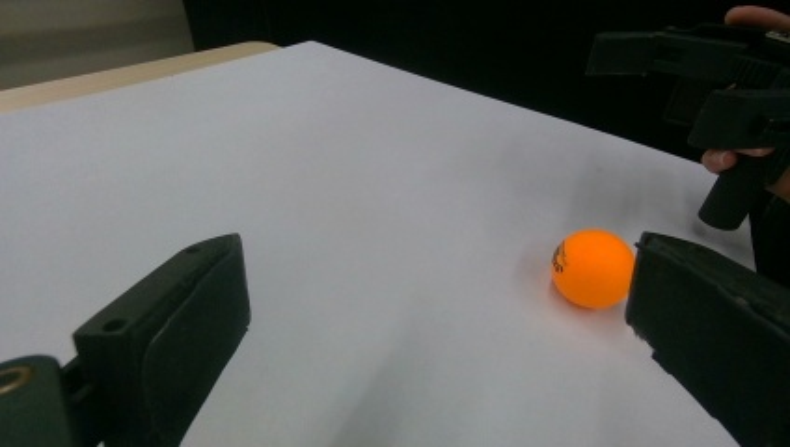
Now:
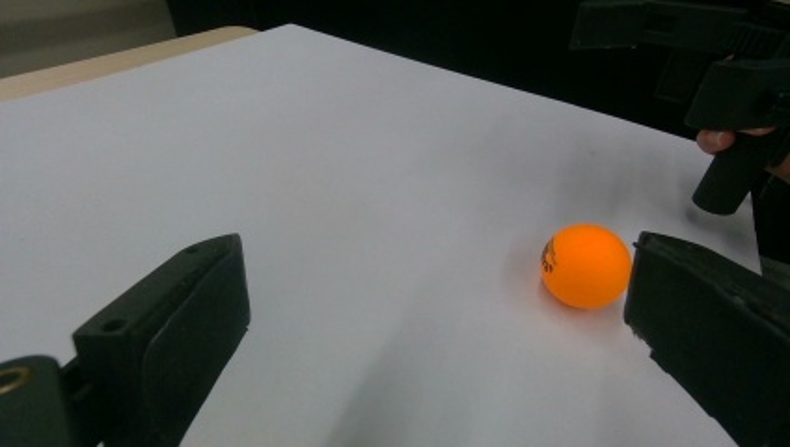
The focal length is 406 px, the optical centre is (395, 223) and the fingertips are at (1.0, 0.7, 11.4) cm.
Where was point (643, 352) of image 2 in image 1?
[645, 353]
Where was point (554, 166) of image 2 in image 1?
[564, 180]
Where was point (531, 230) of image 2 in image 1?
[542, 237]
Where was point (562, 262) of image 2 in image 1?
[572, 263]
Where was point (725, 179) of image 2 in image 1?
[728, 196]
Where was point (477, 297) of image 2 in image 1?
[491, 295]
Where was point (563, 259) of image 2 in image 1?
[573, 261]
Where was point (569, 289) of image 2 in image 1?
[578, 289]
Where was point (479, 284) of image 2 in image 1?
[493, 283]
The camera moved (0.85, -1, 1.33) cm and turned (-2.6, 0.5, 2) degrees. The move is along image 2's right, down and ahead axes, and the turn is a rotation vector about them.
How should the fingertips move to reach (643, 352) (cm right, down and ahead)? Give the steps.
Same point in image 1: (645, 353)
Lens distortion: small
Without the rotation = (645, 353) rotated by (2.6, -0.5, -2) degrees = (641, 324)
Disparity in y = 324 - 352 = -28 px
Pixels from centre = 324 - 223 = 101 px
Depth = (focal length * move down - pixels from centre * move ahead) / disparity = (406 * (-1) - 101 * 1.33) / (-28) = (-406 - 134.33) / (-28) = -540.33 / (-28) = 19.3 cm
Right of the camera = (x - centre x) * depth / focal length = (643 - 395) * 19.3 / 406 = 11.8 cm
Down from the camera = (y - centre y) * depth / focal length = (352 - 223) * 19.3 / 406 = 6.1 cm
From the fingertips = (right, down, depth) - fingertips = (11.8, 6.1, 19.3) - (1.0, 0.7, 11.4) = (10.8, 5.4, 7.9) cm
Between the fingers? no
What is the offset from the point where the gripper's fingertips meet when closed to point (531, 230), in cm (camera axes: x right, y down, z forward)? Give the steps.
Same point in image 1: (542, 237)
Lens distortion: small
Without the rotation = (542, 237) rotated by (2.6, -0.5, -2) degrees = (538, 214)
Disparity in y = 214 - 230 = -16 px
Pixels from centre = 214 - 223 = -9 px
Depth = (focal length * move down - pixels from centre * move ahead) / disparity = (406 * (-1) - (-9) * 1.33) / (-16) = (-406 - (-11.97)) / (-16) = -394.03 / (-16) = 24.6 cm
Right of the camera = (x - centre x) * depth / focal length = (531 - 395) * 24.6 / 406 = 8.2 cm
Down from the camera = (y - centre y) * depth / focal length = (230 - 223) * 24.6 / 406 = 0.4 cm
From the fingertips = (right, down, depth) - fingertips = (8.2, 0.4, 24.6) - (1.0, 0.7, 11.4) = (7.2, -0.3, 13.2) cm
Between the fingers? no
